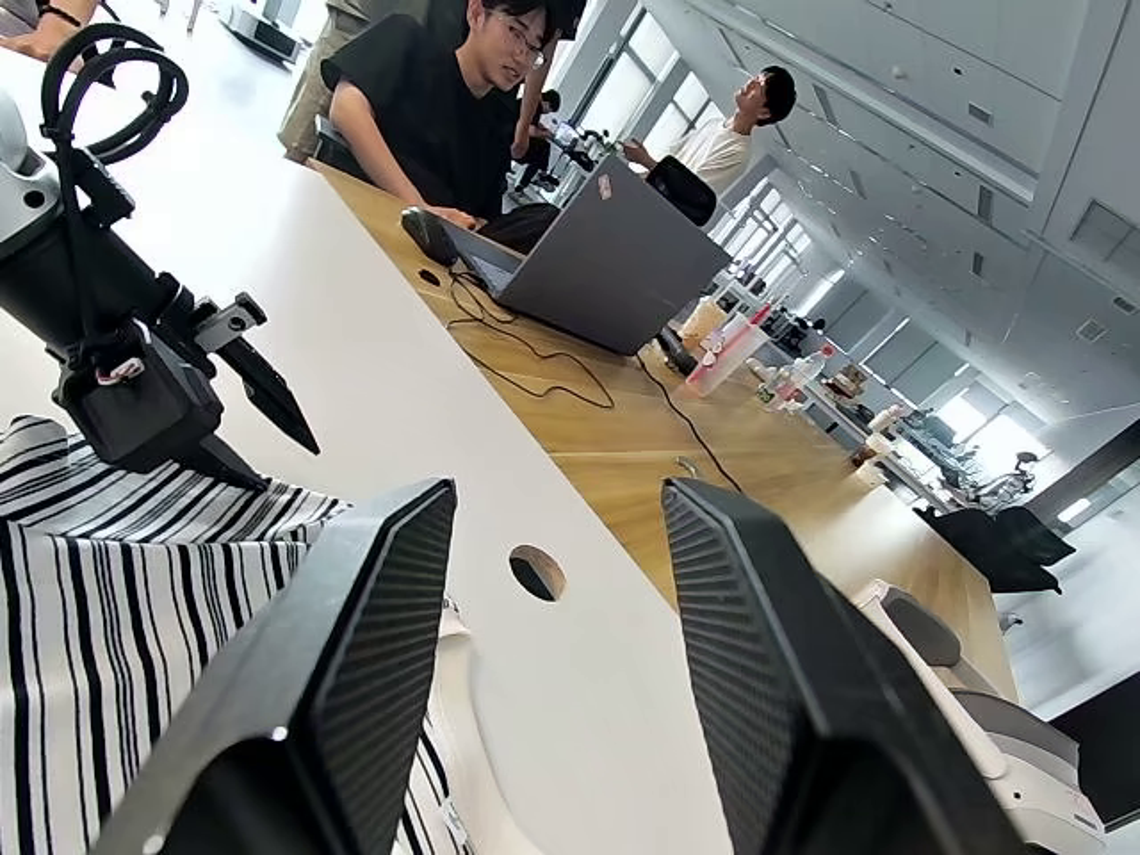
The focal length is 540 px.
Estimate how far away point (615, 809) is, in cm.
27.9
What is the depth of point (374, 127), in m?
1.03
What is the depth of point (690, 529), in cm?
8.4
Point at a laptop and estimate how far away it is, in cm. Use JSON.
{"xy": [624, 259], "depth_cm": 75.0}
